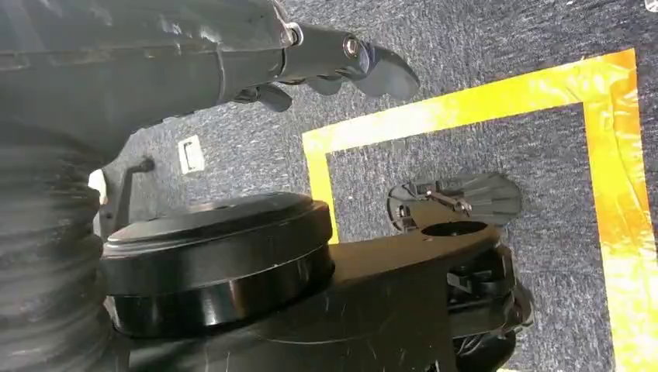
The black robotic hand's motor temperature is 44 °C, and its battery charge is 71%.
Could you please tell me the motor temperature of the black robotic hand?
The motor temperature of the black robotic hand is 44 °C.
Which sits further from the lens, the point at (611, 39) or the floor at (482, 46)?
the floor at (482, 46)
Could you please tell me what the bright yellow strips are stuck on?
The yellow strips are stuck on the grey carpeted floor.
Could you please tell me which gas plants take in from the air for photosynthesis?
Plants take in carbon dioxide for photosynthesis.
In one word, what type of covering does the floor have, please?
Carpet
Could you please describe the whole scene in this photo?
The photo looks past a black robotic hand and other dark robot parts toward a grey carpeted floor. Strips of shiny yellow tape mark out an angular outline on the carpet. A small pale rectangular item is also on the floor further to the left.
